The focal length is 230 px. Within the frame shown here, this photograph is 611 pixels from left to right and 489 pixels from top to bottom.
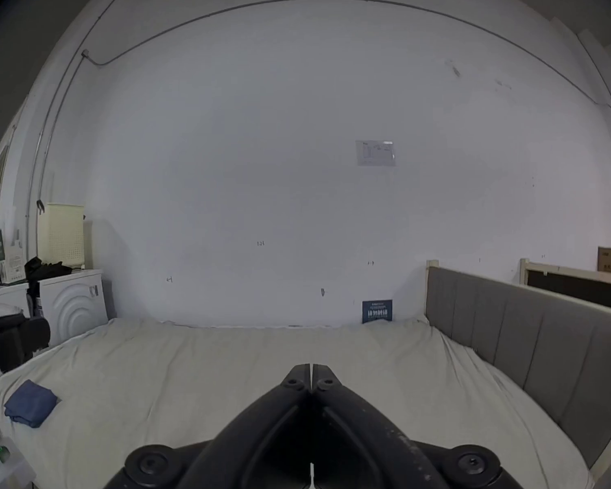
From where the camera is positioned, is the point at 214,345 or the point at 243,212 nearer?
the point at 214,345

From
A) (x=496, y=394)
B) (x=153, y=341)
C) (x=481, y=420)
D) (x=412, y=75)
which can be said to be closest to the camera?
(x=481, y=420)

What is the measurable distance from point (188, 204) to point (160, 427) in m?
1.209

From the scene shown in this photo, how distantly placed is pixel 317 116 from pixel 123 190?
4.721 ft

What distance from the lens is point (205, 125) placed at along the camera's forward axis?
1.298m

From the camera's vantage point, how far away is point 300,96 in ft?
4.181

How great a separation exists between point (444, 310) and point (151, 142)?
206.2 centimetres

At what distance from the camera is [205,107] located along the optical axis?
4.261 ft

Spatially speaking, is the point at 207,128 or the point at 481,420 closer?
the point at 481,420

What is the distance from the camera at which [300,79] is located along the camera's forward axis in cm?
127.4

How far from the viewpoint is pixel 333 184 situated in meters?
1.267

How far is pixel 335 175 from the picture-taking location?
1267 millimetres

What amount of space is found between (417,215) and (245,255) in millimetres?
1024

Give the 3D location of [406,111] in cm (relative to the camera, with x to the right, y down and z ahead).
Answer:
(63.2, -87.1, 124.6)

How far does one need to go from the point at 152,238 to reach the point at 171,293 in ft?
1.274

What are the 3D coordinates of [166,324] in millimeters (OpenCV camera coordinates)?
(-830, 454, 1155)

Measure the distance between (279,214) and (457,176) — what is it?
113.2 cm

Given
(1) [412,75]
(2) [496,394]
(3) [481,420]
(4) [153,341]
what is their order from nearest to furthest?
(3) [481,420] < (2) [496,394] < (4) [153,341] < (1) [412,75]

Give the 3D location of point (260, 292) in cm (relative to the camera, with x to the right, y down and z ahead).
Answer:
(-25.6, 27.2, 128.4)

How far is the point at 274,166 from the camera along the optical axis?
128.2 cm

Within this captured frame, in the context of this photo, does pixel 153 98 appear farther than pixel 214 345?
Yes

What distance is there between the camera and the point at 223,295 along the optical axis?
50.96 inches

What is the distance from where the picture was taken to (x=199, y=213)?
4.266 feet
